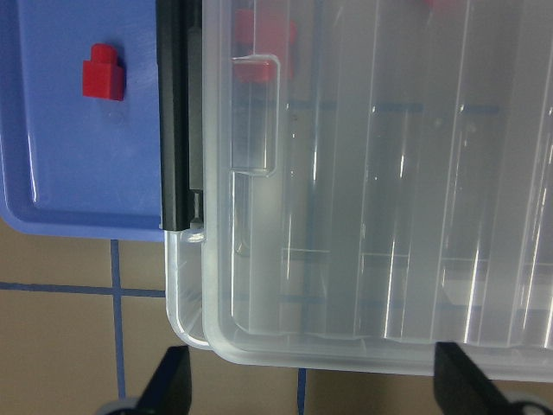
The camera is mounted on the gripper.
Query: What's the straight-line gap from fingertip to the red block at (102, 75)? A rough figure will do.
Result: About 39 centimeters
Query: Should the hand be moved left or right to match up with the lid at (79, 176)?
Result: Left
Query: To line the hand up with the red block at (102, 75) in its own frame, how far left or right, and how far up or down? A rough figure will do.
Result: 20 centimeters to the left, 17 centimeters up
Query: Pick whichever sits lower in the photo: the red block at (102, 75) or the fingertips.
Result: The fingertips
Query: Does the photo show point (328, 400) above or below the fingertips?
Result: Below
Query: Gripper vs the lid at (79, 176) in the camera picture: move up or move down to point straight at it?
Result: Up
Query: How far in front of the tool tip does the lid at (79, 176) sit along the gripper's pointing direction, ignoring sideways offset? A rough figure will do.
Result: About 32 centimeters
